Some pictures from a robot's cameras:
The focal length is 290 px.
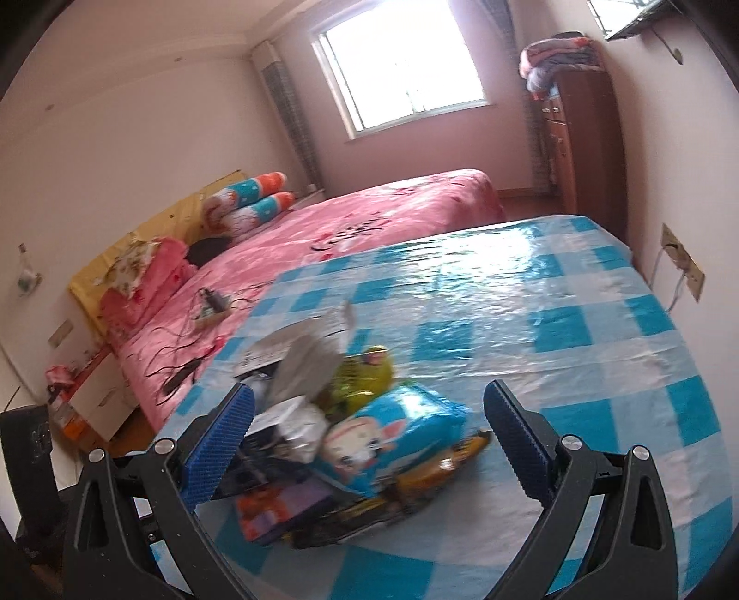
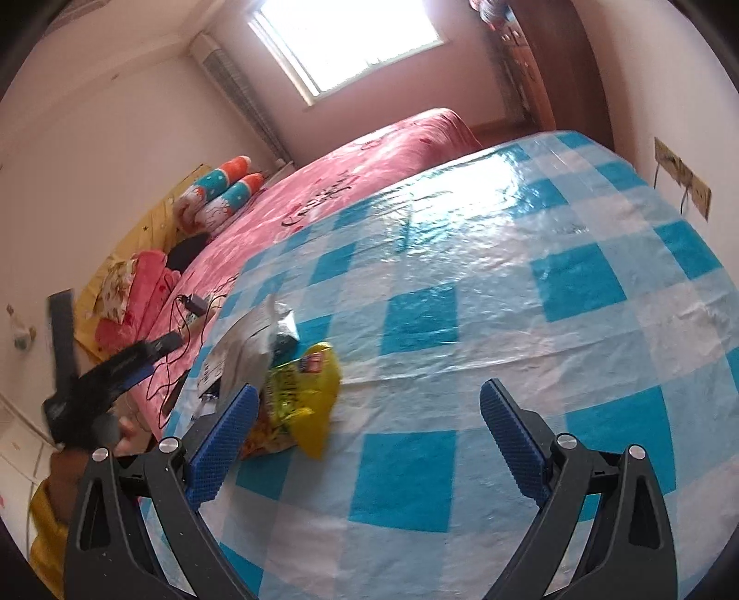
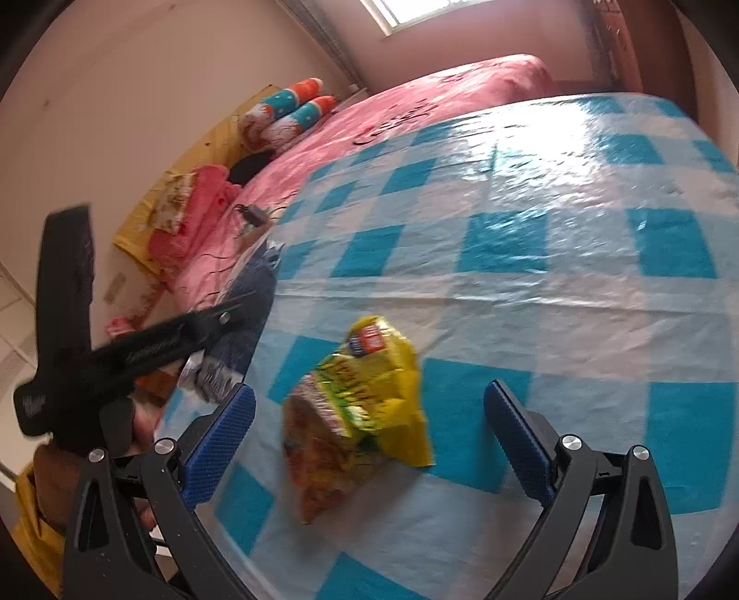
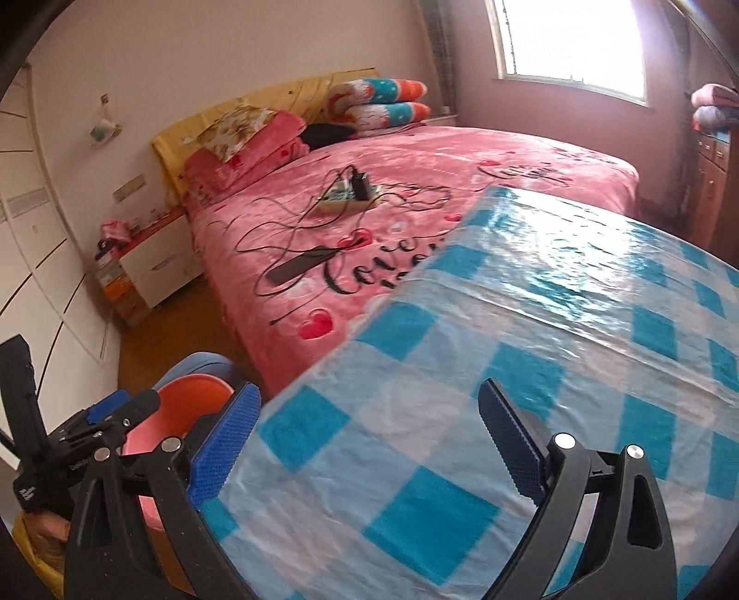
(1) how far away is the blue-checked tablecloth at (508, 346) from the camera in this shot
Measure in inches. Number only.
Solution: 7.8
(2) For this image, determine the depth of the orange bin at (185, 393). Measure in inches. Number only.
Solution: 12.9
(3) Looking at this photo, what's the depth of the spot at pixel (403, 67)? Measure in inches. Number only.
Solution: 80.6
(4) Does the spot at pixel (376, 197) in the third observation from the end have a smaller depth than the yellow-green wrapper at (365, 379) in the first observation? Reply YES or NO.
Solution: NO
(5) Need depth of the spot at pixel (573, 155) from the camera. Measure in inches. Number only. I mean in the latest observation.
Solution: 35.9
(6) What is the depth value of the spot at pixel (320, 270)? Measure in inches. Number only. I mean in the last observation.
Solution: 20.2
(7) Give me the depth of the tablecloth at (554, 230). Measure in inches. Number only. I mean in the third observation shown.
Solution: 5.6
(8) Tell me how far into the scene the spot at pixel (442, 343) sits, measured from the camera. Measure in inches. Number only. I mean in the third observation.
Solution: 5.8
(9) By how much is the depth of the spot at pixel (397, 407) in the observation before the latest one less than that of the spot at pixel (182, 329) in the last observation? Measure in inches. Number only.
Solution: 45.9
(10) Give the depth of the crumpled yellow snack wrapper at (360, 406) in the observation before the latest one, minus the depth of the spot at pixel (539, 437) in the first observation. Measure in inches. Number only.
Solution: 1.8
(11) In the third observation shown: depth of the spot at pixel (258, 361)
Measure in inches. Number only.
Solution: 9.0
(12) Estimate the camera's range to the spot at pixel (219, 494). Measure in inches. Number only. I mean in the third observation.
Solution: 6.4
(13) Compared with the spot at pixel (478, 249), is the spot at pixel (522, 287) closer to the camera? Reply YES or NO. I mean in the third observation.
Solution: YES
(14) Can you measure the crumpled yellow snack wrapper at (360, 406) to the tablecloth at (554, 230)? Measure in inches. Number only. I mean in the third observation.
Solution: 5.8
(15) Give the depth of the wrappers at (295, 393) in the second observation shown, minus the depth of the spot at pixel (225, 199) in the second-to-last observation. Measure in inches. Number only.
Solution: -54.2
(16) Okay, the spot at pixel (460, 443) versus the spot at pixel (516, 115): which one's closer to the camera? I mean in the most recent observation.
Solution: spot at pixel (460, 443)
